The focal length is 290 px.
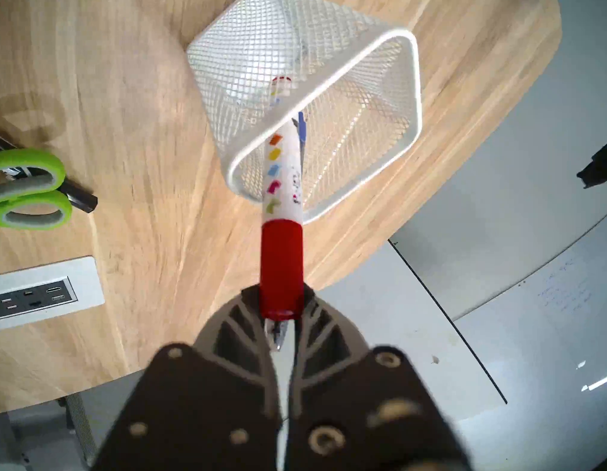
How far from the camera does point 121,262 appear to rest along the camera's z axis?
0.991 ft

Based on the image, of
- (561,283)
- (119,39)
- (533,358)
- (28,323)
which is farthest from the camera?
(533,358)

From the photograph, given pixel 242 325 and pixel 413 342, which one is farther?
pixel 413 342

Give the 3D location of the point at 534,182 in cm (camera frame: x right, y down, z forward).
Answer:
(135.3, -29.4, 157.5)

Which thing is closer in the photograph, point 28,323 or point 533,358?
point 28,323

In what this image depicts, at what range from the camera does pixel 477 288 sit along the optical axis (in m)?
1.966

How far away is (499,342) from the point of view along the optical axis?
1910 millimetres

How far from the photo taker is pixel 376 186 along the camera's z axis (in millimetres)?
516

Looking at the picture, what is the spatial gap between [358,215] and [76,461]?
7.652 ft

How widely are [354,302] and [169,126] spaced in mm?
2452

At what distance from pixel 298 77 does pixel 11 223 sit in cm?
21.0

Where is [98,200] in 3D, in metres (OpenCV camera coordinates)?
(-0.170, -0.028, 0.218)

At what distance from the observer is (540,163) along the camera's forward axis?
152.4 cm

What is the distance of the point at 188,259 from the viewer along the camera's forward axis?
37.3 cm

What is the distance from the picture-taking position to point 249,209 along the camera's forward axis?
13.86 inches

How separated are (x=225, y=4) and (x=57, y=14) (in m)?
0.094

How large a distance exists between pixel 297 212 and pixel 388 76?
9.2 centimetres

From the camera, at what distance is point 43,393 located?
20.26 inches

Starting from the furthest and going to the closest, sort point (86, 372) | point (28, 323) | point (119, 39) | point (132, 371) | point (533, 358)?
point (533, 358) → point (132, 371) → point (86, 372) → point (28, 323) → point (119, 39)

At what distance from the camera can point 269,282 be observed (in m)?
0.101

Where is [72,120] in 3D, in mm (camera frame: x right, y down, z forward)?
(-146, -72, 155)

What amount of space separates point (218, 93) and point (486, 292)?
2.255m

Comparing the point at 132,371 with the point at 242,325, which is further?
the point at 132,371
